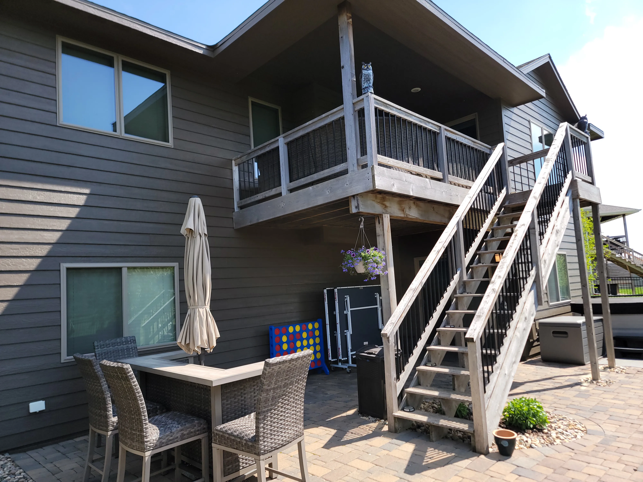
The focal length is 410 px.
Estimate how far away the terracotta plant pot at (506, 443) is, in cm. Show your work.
Edges: (504, 428), (504, 456)
Actual span ≈ 22.6 cm
Span in the image = 456 - 428 = 28 px
Distance = focal length × actual span / span in the image = 410 × 22.6 / 28 = 330.9 cm
